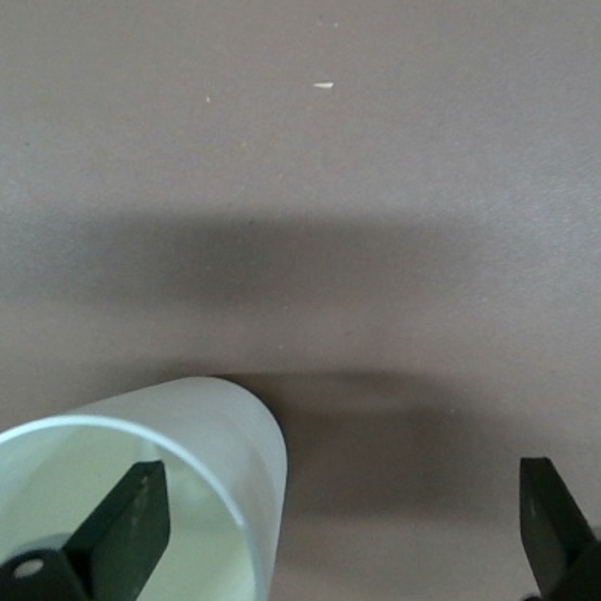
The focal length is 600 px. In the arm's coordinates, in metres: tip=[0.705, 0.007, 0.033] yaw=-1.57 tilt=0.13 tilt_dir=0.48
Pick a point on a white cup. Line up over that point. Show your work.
White cup: pixel (19, 493)
Spot straight below the gripper: (355, 427)
Gap right in the picture ≈ -0.076 m
Gap up in the picture ≈ 0.000 m
Picture right, in the arm's axes = (cos(yaw), sin(yaw)) = (cos(-1.57), sin(-1.57)) = (0.001, -1.000)
Picture up, in the arm's axes = (-sin(yaw), cos(yaw)) = (1.000, 0.001)
Move = gap right · picture right + gap up · picture up = -0.076 · (0.001, -1.000) + 0.000 · (1.000, 0.001) = (0.000, 0.076) m
Goal = tip + move = (0.705, 0.007) + (0.000, 0.076) = (0.705, 0.083) m
Length of the move = √(0.000² + 0.076²) = 0.076 m
Already lined up (within 0.02 m)? 0.076 ≥ 0.02, so no
